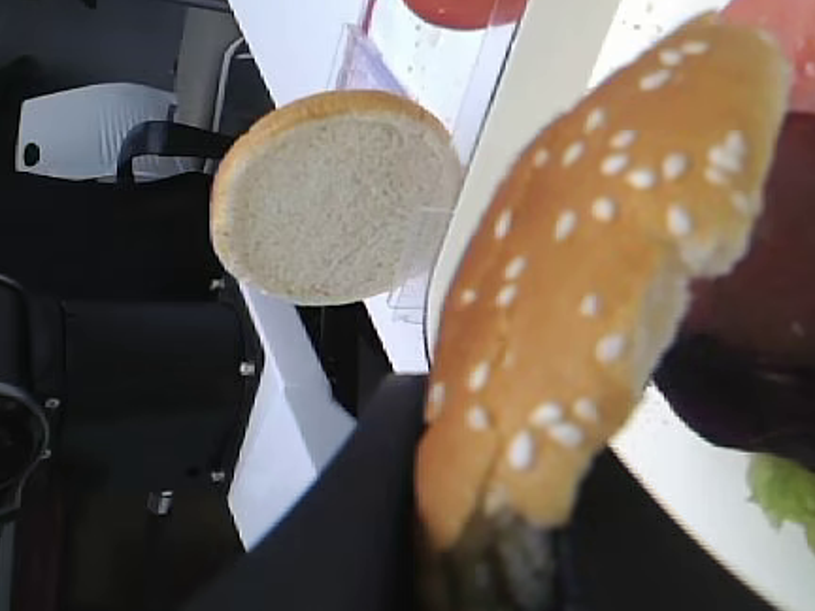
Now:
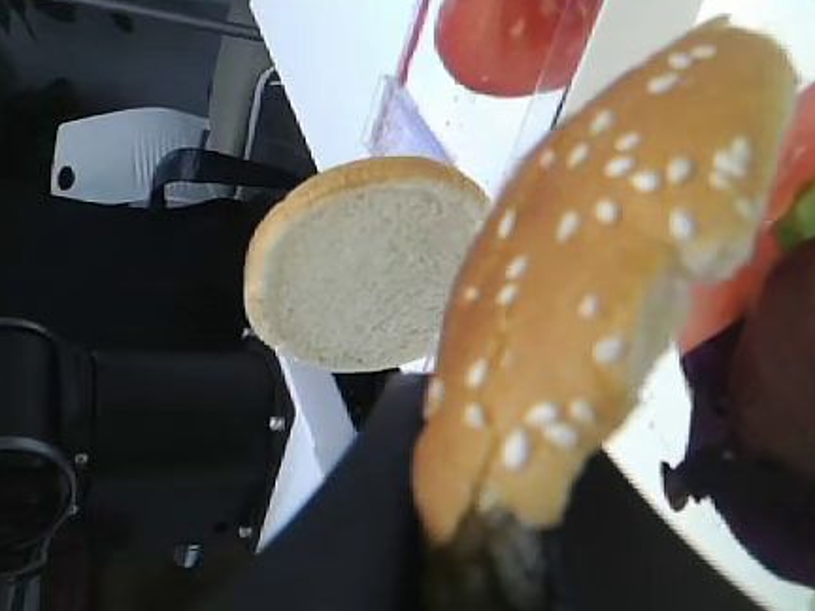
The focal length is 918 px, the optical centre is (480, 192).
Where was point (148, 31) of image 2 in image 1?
[111, 6]
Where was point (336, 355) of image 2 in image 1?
[303, 288]
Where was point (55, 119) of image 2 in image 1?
[19, 96]
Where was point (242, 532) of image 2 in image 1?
[215, 477]
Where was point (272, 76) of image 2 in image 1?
[240, 48]
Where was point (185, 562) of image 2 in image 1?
[159, 509]
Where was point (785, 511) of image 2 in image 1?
[718, 381]
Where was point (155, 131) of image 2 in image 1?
[121, 106]
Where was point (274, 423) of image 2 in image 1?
[245, 368]
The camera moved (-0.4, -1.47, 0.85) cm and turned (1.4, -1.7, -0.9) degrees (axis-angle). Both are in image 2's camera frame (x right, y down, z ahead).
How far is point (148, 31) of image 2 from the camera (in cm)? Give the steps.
In image 1: (111, 6)
Lens distortion: small
Corrected for the turn = (111, 6) rotated by (-1.4, 1.7, 0.9) degrees = (147, 26)
Parallax in y = 26 - 31 = -5 px, too small to triangulate
Estimated depth: about 312.8 cm
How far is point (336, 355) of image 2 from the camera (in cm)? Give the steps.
In image 1: (303, 288)
Lens distortion: small
Corrected for the turn = (303, 288) rotated by (-1.4, 1.7, 0.9) degrees = (329, 308)
Parallax in y = 308 - 355 = -47 px
Pixels from centre = 308 - 192 = 116 px
Depth = (focal length * move down - pixels from centre * move ahead) / parallax = (918 * (-1.47) - 116 * 0.85) / (-47) = (-1349.46 - 98.6) / (-47) = -1448.06 / (-47) = 30.8 cm
